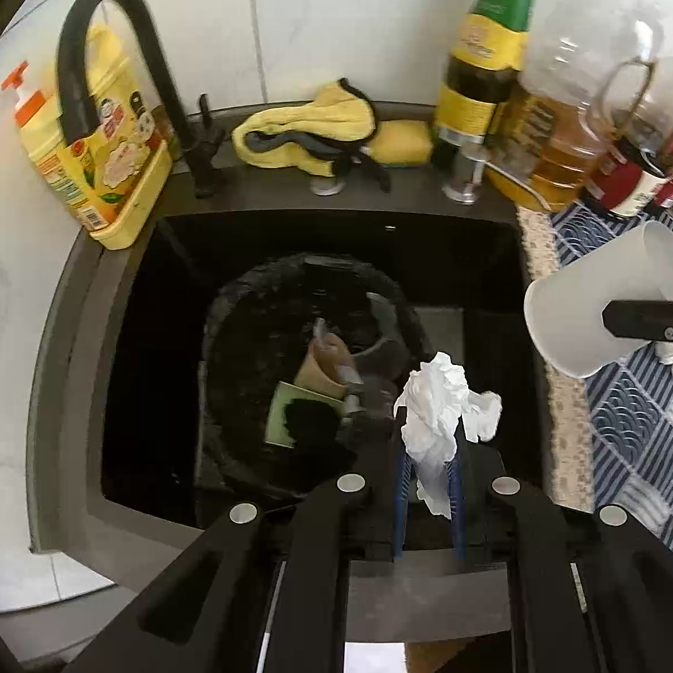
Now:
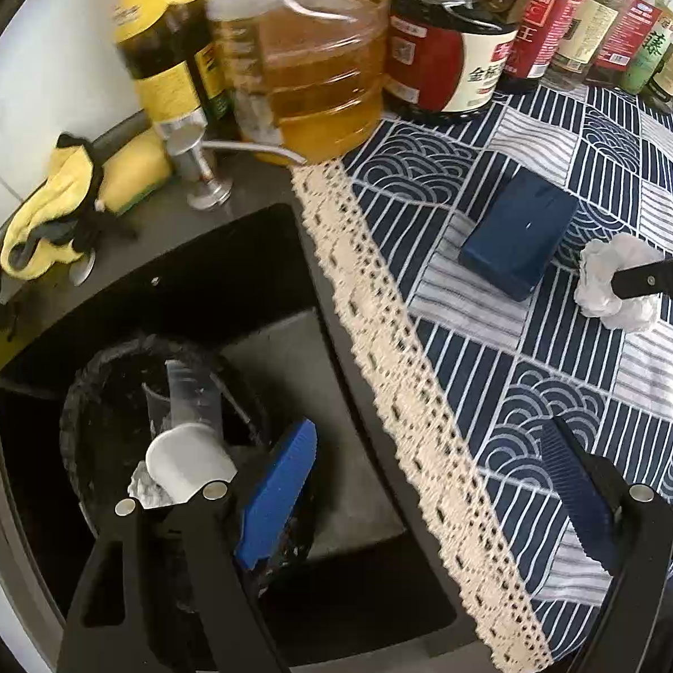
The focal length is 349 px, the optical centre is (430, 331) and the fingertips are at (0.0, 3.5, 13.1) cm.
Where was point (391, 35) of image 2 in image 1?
[606, 155]
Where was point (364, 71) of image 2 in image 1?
[585, 172]
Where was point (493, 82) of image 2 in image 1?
[645, 204]
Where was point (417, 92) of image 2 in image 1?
[603, 193]
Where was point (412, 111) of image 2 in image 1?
[592, 203]
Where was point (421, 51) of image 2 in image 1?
[616, 170]
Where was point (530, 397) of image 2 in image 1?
[623, 394]
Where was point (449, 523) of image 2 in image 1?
[566, 452]
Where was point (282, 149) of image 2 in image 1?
[537, 194]
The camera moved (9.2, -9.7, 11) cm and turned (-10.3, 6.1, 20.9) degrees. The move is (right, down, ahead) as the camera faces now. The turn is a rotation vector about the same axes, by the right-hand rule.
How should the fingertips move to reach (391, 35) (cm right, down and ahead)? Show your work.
Match in image 1: (606, 155)
Lens distortion: too large to triangulate
Depth by eye ≈ 17.3 cm
Right of the camera ≈ -2.7 cm
Down from the camera ≈ -20.3 cm
Offset = (right, down, depth) - fingertips = (-2.7, -20.3, 17.3) - (0.0, 3.5, 13.1) = (-2.7, -23.8, 4.2) cm
Would the fingertips close on that exact spot? no
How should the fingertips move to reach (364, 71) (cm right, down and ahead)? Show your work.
Match in image 1: (585, 172)
Lens distortion: too large to triangulate
Depth by eye ≈ 17.0 cm
Right of the camera ≈ -4.2 cm
Down from the camera ≈ -16.2 cm
Offset = (right, down, depth) - fingertips = (-4.2, -16.2, 17.0) - (0.0, 3.5, 13.1) = (-4.2, -19.7, 3.9) cm
Would the fingertips close on that exact spot? no
